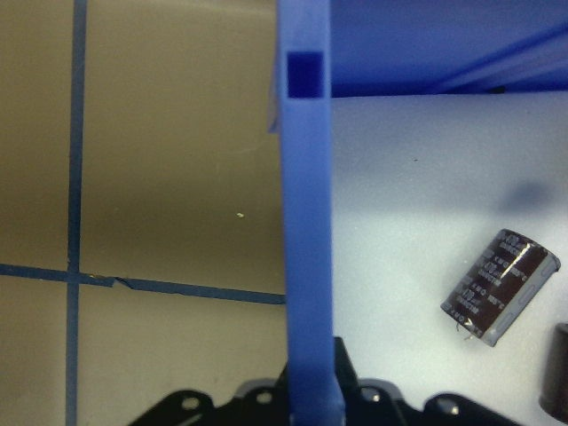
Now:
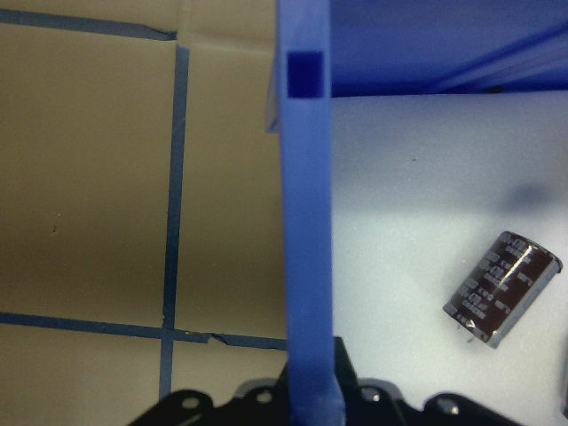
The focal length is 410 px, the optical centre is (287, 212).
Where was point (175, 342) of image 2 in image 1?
[80, 285]
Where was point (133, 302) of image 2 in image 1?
[38, 245]
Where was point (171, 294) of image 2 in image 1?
[75, 237]
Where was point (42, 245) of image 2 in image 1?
out of view
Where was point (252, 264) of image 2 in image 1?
[155, 208]
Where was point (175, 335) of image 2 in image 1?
[80, 279]
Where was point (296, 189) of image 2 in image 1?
moved
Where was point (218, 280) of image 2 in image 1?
[122, 224]
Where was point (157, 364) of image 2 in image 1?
[63, 307]
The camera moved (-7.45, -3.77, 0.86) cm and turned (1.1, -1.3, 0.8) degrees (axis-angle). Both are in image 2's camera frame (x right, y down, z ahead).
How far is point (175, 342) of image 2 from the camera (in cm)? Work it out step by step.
In image 1: (80, 285)
Lens distortion: small
Corrected for the turn = (80, 285) rotated by (-1.1, 1.3, -0.8) degrees = (92, 295)
Parallax in x = 92 - 175 = -83 px
Pixels from centre = 92 - 287 = -195 px
Depth = (focal length × move right - pixels from centre × move ahead) / parallax = (410 × (-7.45) - (-195) × 0.86) / (-83) = (-3054.5 - (-167.7)) / (-83) = -2886.8 / (-83) = 34.8 cm
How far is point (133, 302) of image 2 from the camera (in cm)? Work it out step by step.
In image 1: (38, 245)
Lens distortion: small
Corrected for the turn = (38, 245) rotated by (-1.1, 1.3, -0.8) degrees = (51, 256)
Parallax in x = 51 - 133 = -82 px
Pixels from centre = 51 - 287 = -236 px
Depth = (focal length × move right - pixels from centre × move ahead) / parallax = (410 × (-7.45) - (-236) × 0.86) / (-82) = (-3054.5 - (-202.96)) / (-82) = -2851.54 / (-82) = 34.8 cm
